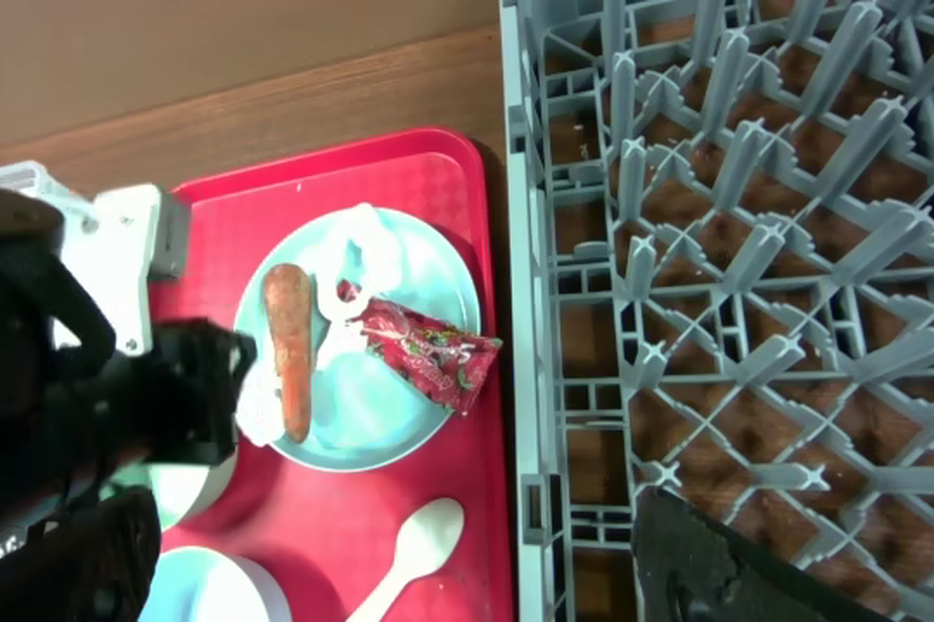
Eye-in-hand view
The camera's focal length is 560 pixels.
### In this wrist-cam shot, is the red wrapper on the left or the right side of the fingers?
right

### Quick sanity check: is the light-blue plate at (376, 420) closer than 100mm to the end effector tips? Write 1 for yes and 0 for no.
0

